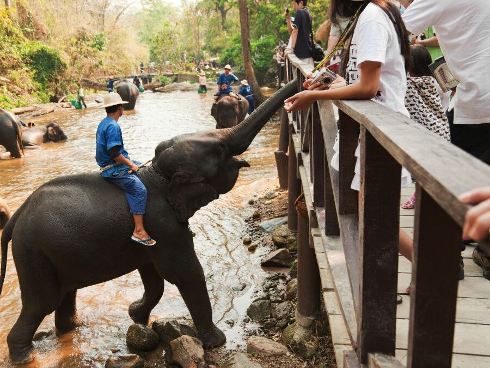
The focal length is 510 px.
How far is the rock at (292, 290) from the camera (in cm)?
558.6
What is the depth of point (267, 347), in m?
4.434
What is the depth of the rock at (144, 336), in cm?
467.6
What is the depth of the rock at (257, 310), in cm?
523.0
